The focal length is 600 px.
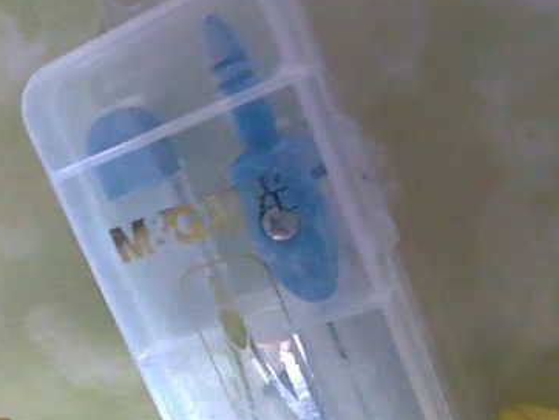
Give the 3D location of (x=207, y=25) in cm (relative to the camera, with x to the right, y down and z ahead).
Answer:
(-1.0, -2.5, 8.1)

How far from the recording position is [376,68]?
0.279 feet

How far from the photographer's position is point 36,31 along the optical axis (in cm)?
9.7

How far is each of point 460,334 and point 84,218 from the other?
0.199ft

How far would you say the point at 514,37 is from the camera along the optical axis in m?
0.08

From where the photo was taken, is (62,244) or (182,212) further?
(62,244)

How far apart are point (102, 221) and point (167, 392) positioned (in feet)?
0.10

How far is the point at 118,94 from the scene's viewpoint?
86mm

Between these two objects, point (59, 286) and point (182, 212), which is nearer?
point (182, 212)

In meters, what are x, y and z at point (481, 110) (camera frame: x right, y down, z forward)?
(0.027, -0.014, 0.083)

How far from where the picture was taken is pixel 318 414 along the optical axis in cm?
9.3

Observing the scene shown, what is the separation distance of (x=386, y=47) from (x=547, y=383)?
56 mm

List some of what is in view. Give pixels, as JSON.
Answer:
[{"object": "clear compass case", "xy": [240, 298]}]

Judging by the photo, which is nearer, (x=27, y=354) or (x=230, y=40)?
(x=230, y=40)

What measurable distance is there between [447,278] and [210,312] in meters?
0.04

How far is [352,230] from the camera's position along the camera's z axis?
0.08m

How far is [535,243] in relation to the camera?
87 mm

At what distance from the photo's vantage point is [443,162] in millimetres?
87
